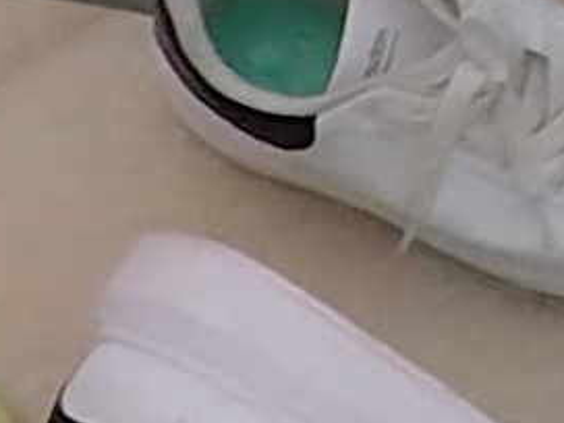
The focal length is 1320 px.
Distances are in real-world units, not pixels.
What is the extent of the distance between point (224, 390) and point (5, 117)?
0.211 m

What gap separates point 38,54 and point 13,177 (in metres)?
0.057

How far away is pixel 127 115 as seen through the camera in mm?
579

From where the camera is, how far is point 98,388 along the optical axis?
0.451m

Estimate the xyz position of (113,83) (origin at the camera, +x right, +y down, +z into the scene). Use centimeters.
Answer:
(-7.3, -5.6, 58.5)

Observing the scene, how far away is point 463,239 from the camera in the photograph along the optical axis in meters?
0.497

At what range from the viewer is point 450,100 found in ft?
1.541

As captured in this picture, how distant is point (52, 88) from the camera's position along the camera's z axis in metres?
0.587

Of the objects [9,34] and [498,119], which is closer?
[498,119]

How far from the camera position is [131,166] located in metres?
0.573

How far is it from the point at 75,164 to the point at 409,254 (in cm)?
15.1

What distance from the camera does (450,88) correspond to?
46.9cm

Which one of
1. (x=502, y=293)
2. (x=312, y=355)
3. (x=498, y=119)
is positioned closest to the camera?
(x=312, y=355)

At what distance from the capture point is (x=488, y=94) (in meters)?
0.463

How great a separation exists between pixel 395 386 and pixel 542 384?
12.7 cm

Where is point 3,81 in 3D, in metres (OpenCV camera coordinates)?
(-0.122, -0.057, 0.592)

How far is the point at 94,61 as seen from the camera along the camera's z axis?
0.591 metres

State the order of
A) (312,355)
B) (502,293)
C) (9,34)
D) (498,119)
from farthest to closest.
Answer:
1. (9,34)
2. (502,293)
3. (498,119)
4. (312,355)

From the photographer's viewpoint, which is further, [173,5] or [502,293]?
[502,293]

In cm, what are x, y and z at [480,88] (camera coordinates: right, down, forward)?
(7.0, -4.3, 46.1)

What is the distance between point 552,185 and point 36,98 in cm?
23.5

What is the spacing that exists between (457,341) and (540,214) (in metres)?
0.075
